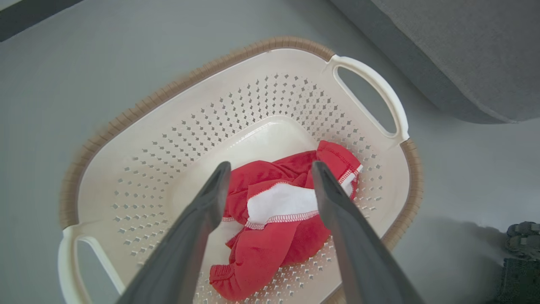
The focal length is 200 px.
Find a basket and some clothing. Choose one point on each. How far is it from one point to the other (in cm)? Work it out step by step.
Basket: pixel (190, 80), depth ≈ 19.8 cm
Clothing: pixel (270, 249), depth ≈ 21.5 cm
Offset in the image plane ≈ 19.0 cm
Depth offset = 21.5 - 19.8 = 1.7 cm
Total distance = √(offset in the image plane² + depth offset²) = √(19.0² + 1.7²) = 19.1 cm
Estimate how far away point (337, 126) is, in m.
0.262
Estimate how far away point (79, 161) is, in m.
0.167
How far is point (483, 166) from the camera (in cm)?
40.3
